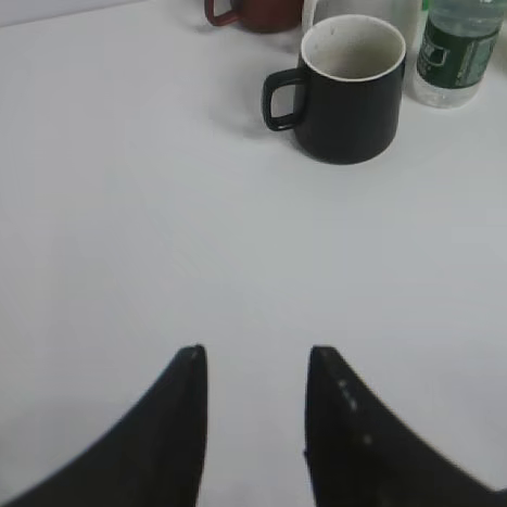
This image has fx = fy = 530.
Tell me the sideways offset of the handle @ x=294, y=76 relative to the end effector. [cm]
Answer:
3.6 right
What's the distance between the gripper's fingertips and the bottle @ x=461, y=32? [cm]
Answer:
40.0
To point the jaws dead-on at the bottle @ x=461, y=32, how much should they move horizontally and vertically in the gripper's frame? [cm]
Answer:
16.7 right; 7.5 up
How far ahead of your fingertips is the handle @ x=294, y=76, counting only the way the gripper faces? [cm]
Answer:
33.5
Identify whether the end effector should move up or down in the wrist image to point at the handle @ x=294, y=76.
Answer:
up
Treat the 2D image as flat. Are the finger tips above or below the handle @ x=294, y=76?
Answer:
below
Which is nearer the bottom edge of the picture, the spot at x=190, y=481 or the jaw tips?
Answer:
the spot at x=190, y=481
